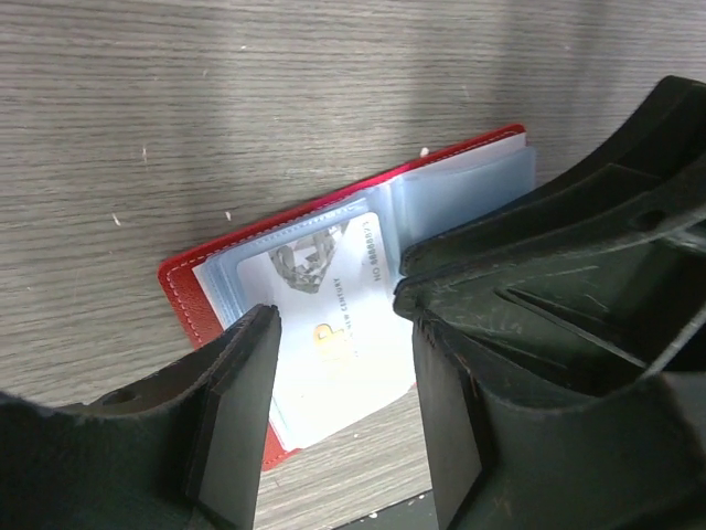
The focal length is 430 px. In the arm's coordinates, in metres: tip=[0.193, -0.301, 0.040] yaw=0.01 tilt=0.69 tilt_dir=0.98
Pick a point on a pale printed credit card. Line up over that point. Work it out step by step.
Pale printed credit card: pixel (332, 287)
Where the gripper would land: (321, 299)
Gap right in the picture ≈ 0.004 m
Gap up in the picture ≈ 0.004 m
Picture right, in the arm's axes = (cos(yaw), sin(yaw)) = (cos(0.01), sin(0.01)) = (1.000, 0.010)
Picture up, in the arm's axes = (-sin(yaw), cos(yaw)) = (-0.010, 1.000)
Move = gap right × picture right + gap up × picture up = 0.004 × (1.000, 0.010) + 0.004 × (-0.010, 1.000) = (0.004, 0.004) m
New position = tip + move = (0.193, -0.301) + (0.004, 0.004) = (0.197, -0.297) m
Distance to move = √(0.004² + 0.004²) = 0.006 m
Already lined up (within 0.02 m)? 0.006 < 0.02, so yes
